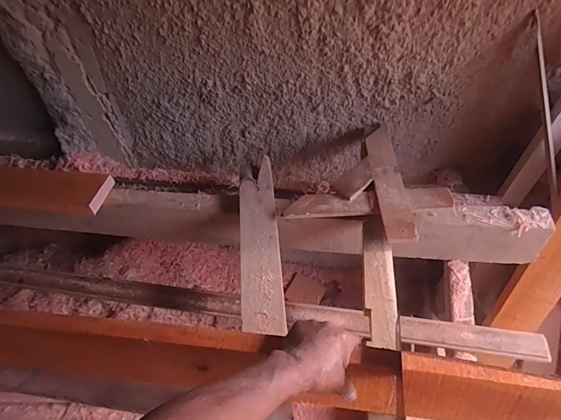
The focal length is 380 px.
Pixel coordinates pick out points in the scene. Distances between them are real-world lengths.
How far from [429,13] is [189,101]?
2.000 ft

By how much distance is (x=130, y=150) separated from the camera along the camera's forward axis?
1.158 m

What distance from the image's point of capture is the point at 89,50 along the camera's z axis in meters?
0.936

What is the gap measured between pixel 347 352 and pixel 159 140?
866 mm

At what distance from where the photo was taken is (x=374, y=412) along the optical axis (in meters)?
0.554

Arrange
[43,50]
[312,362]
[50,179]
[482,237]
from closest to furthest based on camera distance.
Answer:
[312,362], [482,237], [43,50], [50,179]

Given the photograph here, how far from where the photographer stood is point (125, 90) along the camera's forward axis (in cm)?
101.1

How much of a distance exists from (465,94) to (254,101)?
1.711 feet

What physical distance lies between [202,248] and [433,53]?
994mm

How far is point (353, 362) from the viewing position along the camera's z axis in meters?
0.508

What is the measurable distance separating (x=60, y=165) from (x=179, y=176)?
0.355m

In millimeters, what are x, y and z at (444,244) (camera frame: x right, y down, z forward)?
(376, 79, 858)

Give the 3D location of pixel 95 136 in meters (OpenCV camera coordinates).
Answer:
(-0.548, -0.218, 1.115)

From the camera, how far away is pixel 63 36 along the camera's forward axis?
2.993 feet

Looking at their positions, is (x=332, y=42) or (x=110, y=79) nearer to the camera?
(x=332, y=42)

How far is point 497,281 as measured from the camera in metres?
1.022

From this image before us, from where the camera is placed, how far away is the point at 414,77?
0.891m

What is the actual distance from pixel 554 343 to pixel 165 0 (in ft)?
4.188

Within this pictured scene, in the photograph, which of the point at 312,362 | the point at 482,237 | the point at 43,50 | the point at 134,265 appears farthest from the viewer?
the point at 134,265

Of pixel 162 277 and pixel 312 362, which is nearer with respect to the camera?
pixel 312 362

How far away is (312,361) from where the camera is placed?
471 mm

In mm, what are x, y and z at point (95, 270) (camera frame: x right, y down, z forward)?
(-654, 214, 1323)

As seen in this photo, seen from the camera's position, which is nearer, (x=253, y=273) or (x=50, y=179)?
(x=253, y=273)
